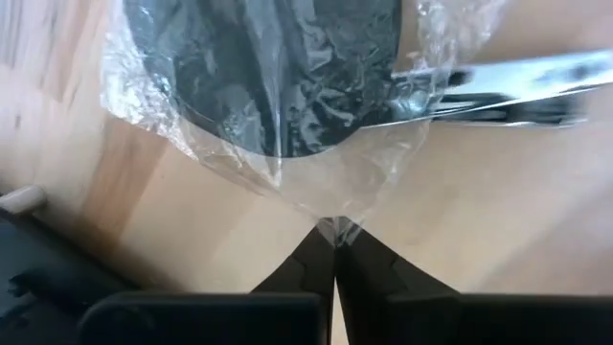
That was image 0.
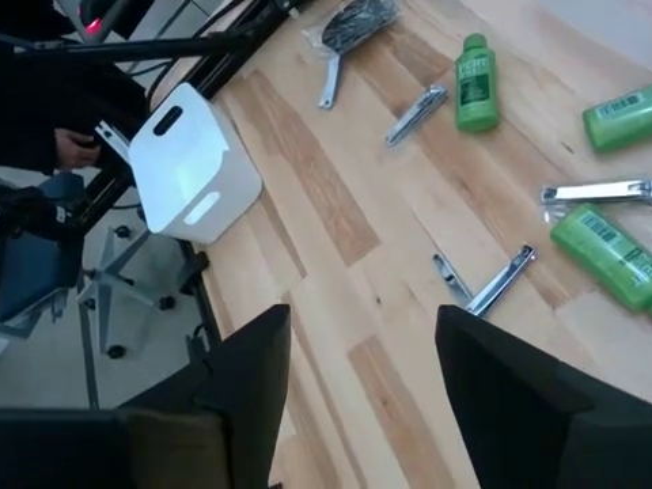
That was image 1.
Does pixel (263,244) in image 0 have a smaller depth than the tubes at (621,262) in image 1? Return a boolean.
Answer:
True
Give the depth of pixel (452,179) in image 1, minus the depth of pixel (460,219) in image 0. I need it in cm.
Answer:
30.7
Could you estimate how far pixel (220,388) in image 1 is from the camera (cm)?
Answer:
6.5
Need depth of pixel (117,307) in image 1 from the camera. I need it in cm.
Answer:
212.2
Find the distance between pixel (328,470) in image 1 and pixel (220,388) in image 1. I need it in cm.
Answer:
39.5
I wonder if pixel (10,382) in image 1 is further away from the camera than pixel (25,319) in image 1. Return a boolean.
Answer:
True
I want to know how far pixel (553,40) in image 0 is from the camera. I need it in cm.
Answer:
9.2
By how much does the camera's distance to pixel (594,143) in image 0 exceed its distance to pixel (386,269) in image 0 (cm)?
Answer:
3.4
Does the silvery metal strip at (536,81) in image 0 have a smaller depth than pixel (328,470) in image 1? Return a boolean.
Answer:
True
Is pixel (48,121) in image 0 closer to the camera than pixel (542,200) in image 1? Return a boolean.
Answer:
True
